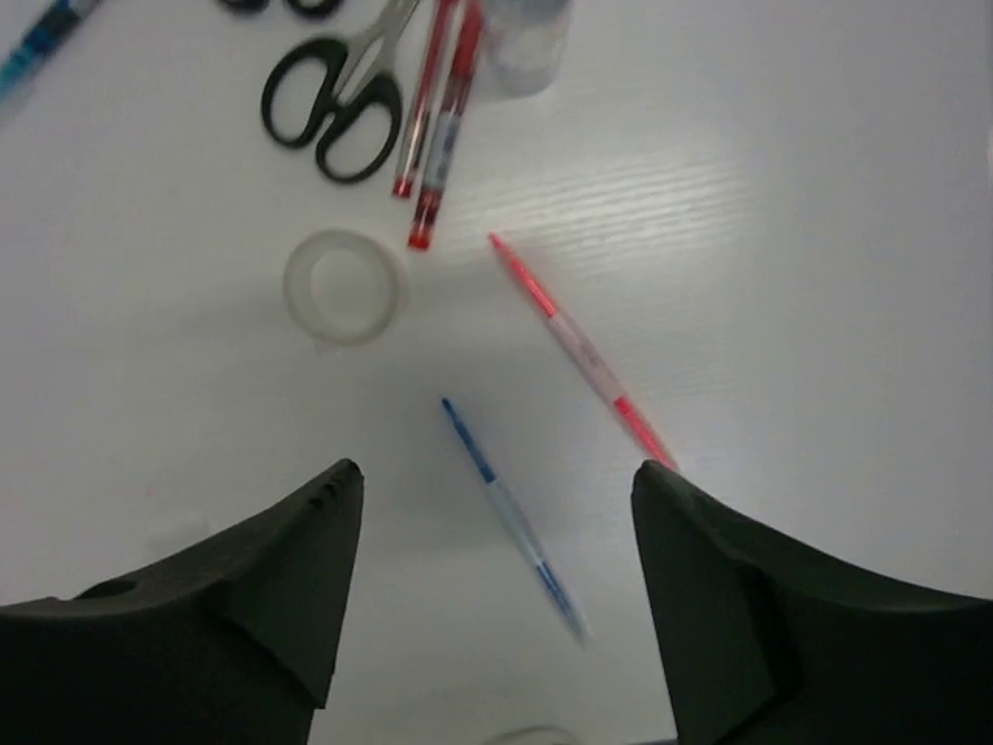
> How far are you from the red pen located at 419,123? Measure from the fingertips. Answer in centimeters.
Distance is 17.4 centimeters.
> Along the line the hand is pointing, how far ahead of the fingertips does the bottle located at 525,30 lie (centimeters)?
Roughly 12.5 centimeters ahead of the tips.
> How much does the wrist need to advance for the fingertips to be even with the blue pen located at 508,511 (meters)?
About 0.066 meters, forward only.
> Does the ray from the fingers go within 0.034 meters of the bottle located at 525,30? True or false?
False
